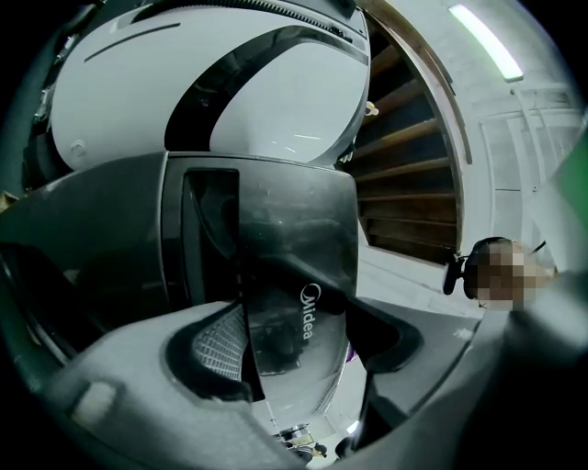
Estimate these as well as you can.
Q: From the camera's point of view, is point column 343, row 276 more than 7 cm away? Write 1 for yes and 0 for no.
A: 1
